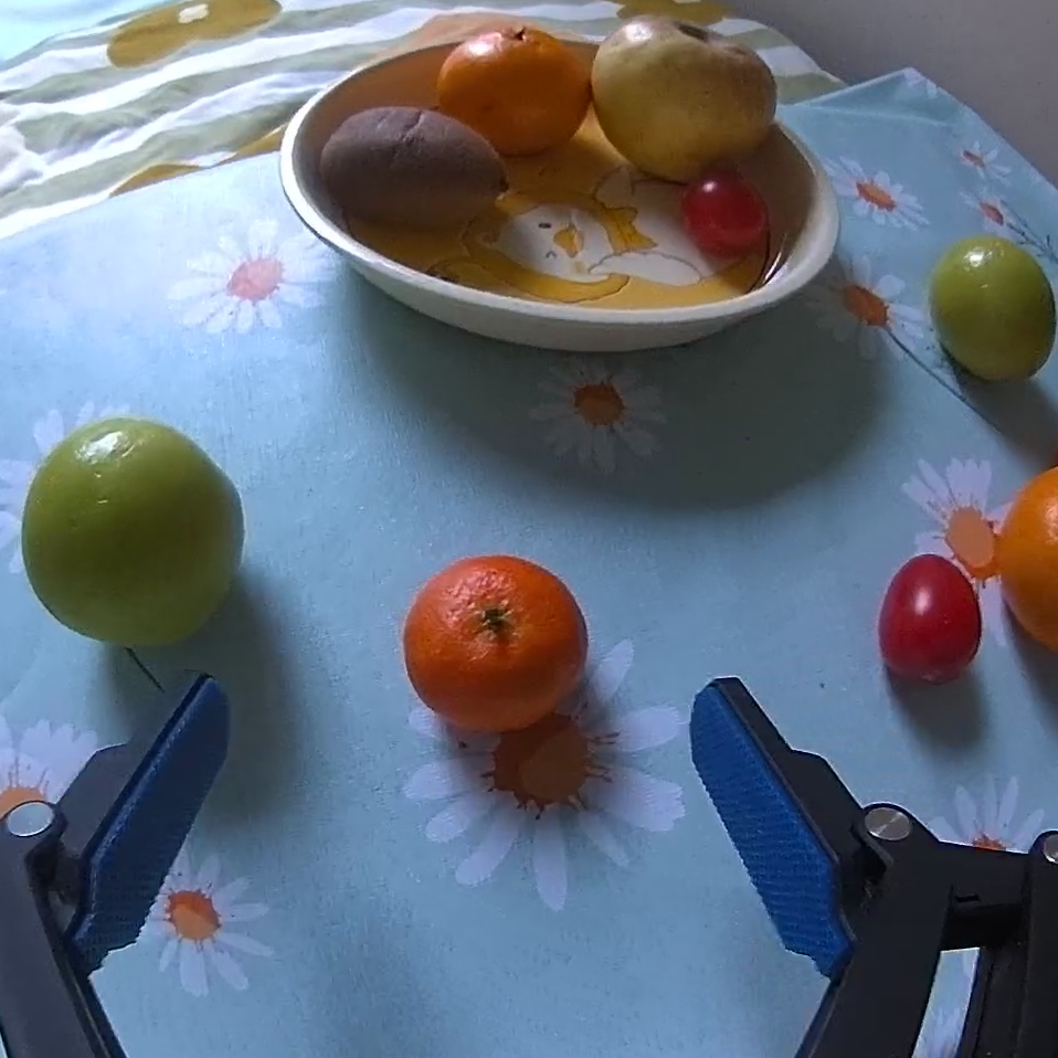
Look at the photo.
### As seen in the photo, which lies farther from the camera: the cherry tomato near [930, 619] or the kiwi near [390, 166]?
the kiwi

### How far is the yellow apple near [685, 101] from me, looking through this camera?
approx. 0.194 m

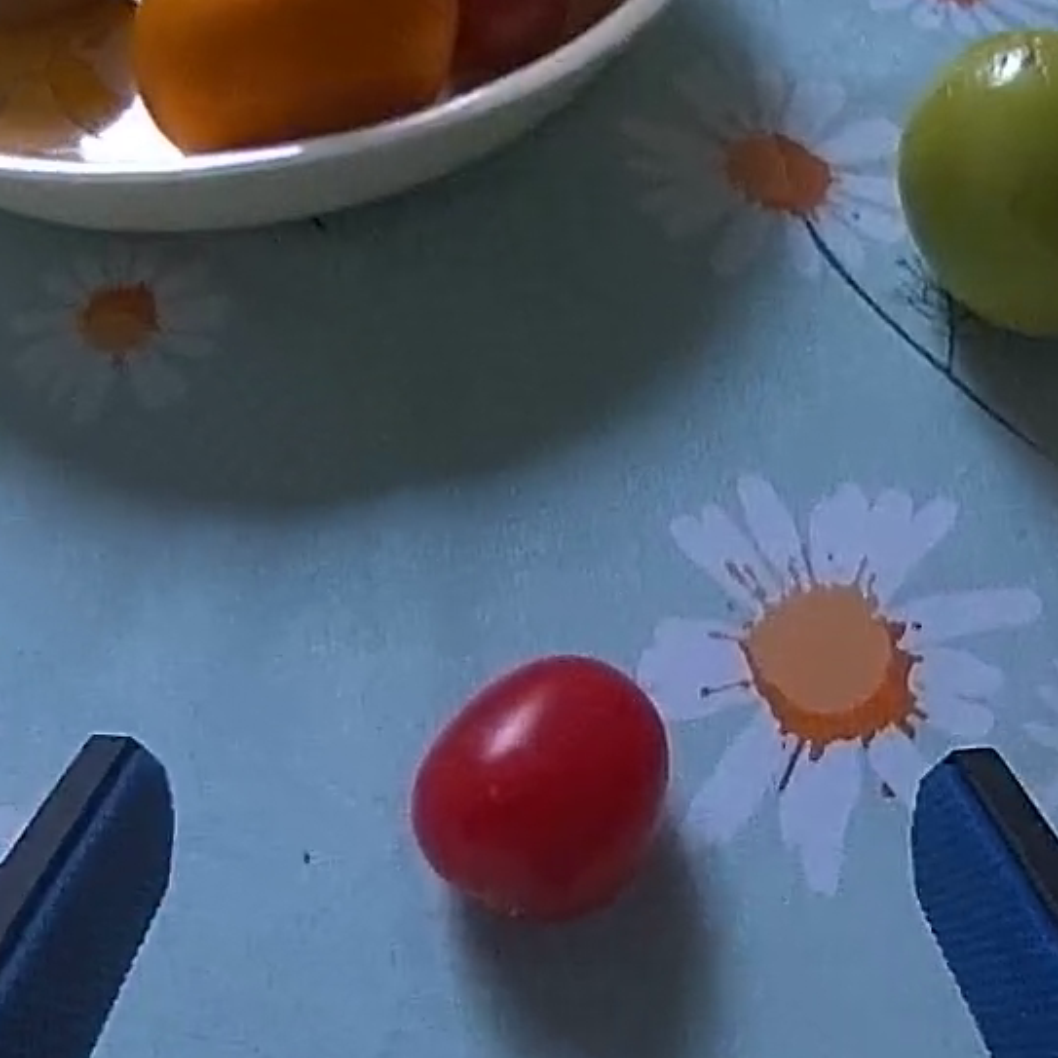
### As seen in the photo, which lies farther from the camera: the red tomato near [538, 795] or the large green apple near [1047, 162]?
the large green apple

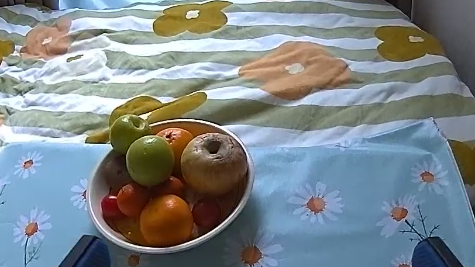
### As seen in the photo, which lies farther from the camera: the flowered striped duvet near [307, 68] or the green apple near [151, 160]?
the flowered striped duvet

